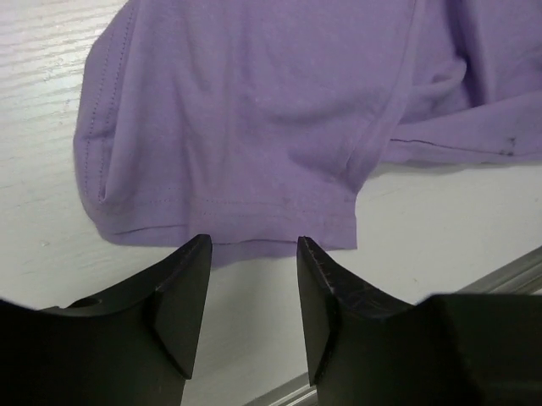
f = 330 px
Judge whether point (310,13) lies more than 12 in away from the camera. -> No
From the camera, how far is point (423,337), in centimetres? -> I'd estimate 4.3 cm.
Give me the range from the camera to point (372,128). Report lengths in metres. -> The depth is 0.184 m.
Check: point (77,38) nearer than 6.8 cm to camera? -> No
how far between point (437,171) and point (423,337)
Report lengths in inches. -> Straight line: 8.6 in.
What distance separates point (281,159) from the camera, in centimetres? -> Maybe 18.7 cm.
